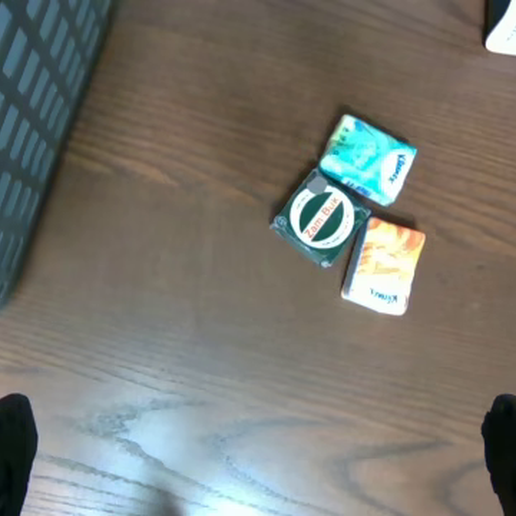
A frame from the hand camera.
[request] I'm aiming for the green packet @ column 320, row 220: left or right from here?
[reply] Pretty sure it's right.
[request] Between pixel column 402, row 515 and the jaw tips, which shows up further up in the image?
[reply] In the image, the jaw tips appear further up.
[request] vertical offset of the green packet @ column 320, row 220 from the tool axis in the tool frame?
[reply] It's 0.074 metres down in the gripper's frame.
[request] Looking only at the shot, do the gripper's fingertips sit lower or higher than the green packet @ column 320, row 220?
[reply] The gripper's fingertips are lower in the shot.
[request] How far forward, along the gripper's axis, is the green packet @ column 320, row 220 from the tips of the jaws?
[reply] The green packet @ column 320, row 220 is 0.303 metres ahead.
